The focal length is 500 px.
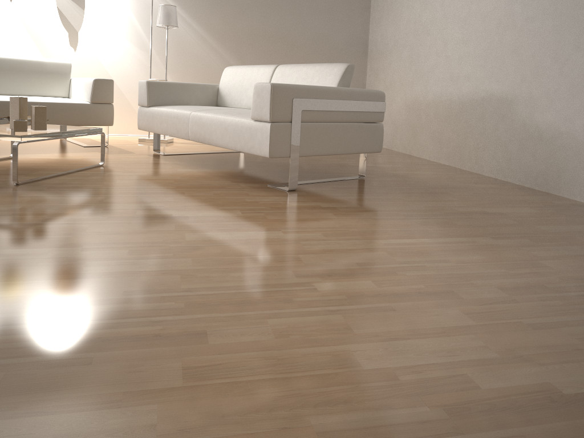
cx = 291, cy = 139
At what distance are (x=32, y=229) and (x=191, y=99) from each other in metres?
2.34

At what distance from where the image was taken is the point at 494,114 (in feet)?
11.8

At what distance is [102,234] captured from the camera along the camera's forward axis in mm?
1759

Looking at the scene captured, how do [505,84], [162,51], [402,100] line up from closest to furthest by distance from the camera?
[505,84] < [402,100] < [162,51]

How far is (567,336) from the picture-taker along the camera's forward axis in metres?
1.15

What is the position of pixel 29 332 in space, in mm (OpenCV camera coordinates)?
(-549, 406, 1047)

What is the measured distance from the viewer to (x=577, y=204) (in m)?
2.74

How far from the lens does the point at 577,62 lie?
9.42 feet

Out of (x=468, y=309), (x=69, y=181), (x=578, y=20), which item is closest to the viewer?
(x=468, y=309)

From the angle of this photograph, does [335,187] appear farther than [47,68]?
No

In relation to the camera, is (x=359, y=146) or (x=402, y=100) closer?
(x=359, y=146)

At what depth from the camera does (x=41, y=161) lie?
3333 millimetres

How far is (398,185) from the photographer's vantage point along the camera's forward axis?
3078 millimetres

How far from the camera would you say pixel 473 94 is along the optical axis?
3838mm

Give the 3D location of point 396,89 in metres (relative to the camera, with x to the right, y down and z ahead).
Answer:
(1.08, -0.51, 5.13)

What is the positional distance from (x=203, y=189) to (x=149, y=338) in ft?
5.28

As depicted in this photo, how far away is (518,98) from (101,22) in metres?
4.03

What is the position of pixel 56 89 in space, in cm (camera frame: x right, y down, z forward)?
(-210, -44, 444)

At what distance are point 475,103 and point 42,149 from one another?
3.37 meters

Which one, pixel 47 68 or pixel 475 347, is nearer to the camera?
pixel 475 347

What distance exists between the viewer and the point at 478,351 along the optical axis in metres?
1.06

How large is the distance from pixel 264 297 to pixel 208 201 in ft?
3.76

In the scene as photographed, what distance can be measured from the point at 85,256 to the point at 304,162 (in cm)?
250
